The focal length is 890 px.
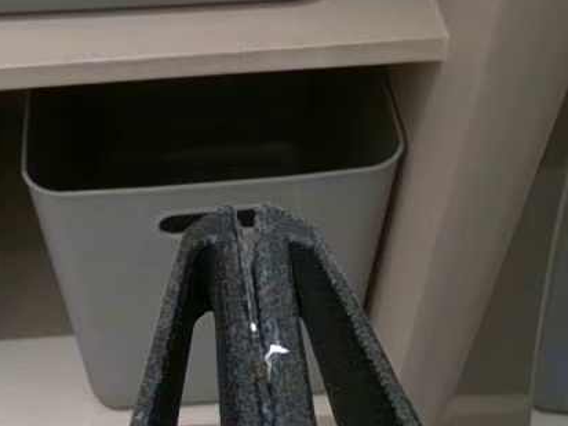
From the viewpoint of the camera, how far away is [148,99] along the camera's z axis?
0.926 meters

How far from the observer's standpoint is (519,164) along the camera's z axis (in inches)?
20.72

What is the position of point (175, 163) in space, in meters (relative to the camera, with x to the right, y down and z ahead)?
(-0.118, -0.053, 0.953)

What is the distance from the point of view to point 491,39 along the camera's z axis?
18.36 inches

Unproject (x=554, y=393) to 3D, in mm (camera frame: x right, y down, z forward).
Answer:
(109, 74, 377)

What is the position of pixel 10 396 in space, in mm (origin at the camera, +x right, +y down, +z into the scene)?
(-263, 175, 824)

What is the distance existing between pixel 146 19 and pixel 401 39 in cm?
14.7

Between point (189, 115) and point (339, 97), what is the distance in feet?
0.666

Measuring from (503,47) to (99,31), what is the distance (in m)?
0.225

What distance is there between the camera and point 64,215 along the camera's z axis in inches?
23.60

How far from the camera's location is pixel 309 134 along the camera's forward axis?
0.927m

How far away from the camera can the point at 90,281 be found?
65.8 cm

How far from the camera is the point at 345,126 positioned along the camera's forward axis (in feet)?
2.552

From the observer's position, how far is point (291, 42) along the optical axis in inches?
20.51

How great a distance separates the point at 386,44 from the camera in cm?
52.5
